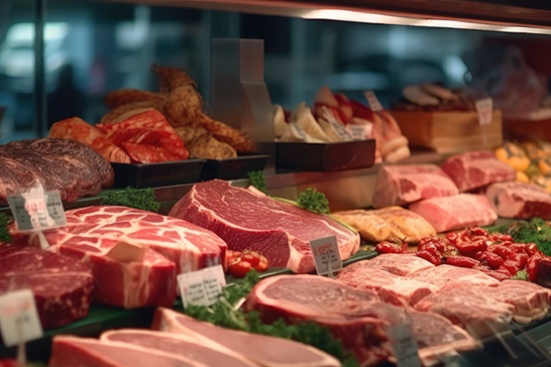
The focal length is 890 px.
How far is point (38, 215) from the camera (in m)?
3.19
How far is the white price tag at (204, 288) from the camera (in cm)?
308.2
